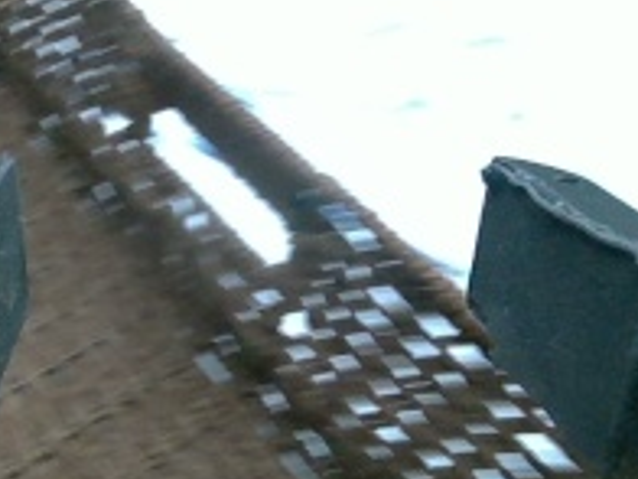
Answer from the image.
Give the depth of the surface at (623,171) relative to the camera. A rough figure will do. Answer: 45 centimeters.
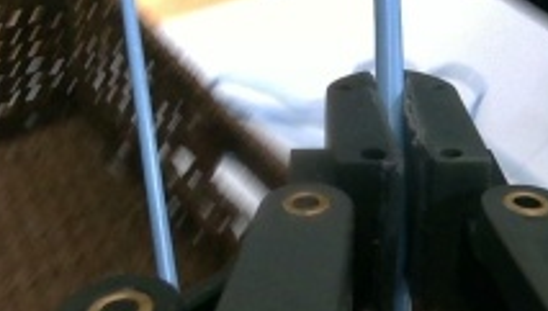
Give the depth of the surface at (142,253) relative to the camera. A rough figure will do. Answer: 33 centimeters.
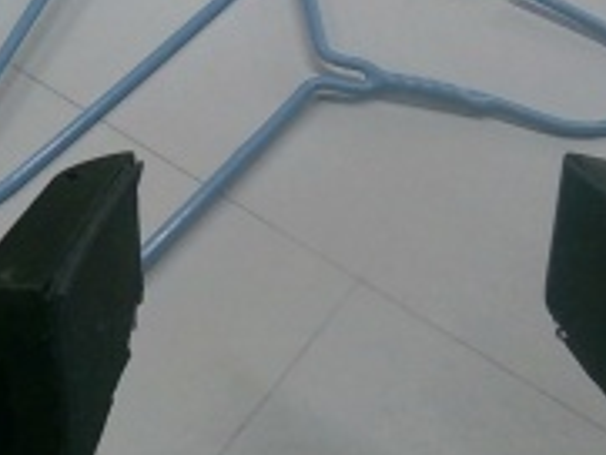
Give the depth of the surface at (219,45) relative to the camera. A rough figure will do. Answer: 24 centimeters.
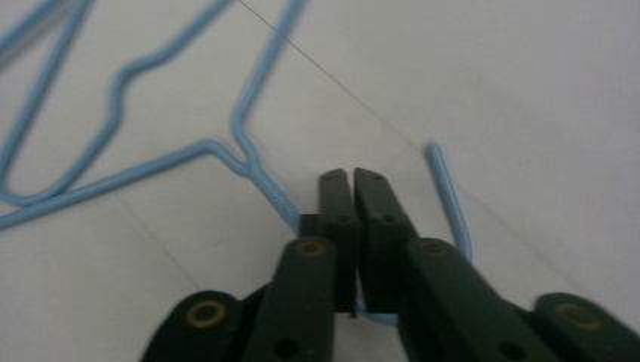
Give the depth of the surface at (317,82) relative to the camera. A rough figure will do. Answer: 13 centimeters.
